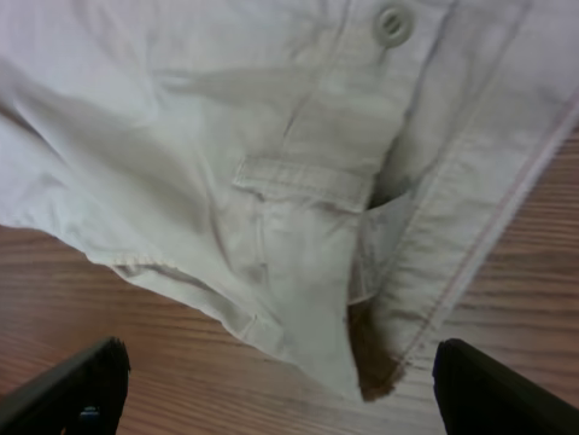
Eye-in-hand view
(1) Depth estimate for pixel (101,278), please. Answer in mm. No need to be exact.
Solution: About 270 millimeters.
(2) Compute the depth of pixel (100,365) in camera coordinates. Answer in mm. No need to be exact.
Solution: About 81 millimeters.
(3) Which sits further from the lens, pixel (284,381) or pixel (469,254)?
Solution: Pixel (284,381).
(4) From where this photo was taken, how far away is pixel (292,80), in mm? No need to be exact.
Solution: About 194 millimeters.
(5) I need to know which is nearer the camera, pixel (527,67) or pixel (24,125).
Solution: Pixel (527,67).
